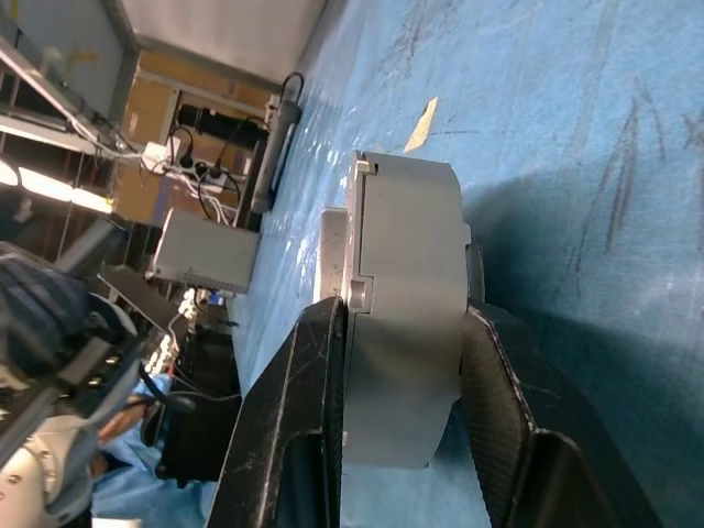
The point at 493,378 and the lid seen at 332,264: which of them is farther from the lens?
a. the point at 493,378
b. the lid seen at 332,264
b.
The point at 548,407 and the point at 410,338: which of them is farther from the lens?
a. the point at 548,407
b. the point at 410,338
b.
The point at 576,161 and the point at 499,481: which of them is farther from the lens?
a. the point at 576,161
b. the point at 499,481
a.
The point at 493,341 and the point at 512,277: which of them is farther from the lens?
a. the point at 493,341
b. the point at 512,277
b.
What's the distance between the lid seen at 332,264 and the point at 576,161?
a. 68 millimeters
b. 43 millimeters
a.
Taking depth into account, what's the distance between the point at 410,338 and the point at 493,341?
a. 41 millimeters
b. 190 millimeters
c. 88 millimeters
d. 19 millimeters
d.
